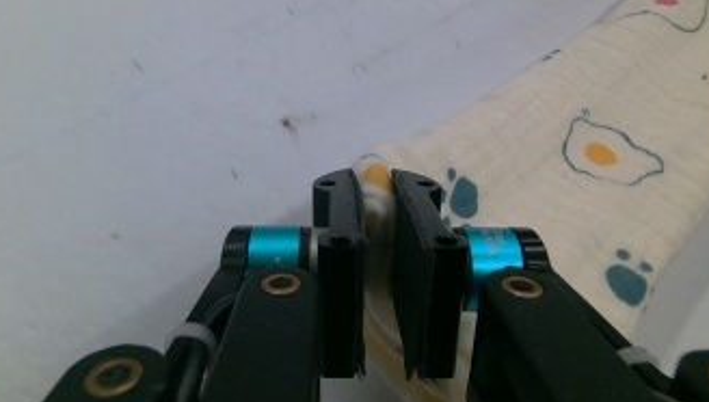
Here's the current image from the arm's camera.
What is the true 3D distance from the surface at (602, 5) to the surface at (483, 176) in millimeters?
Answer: Approximately 150 millimetres.
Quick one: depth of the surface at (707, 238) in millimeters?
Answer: Approximately 172 millimetres.
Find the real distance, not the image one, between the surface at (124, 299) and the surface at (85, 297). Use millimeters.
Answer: Approximately 10 millimetres.
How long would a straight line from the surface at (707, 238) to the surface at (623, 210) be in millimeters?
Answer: Approximately 50 millimetres.
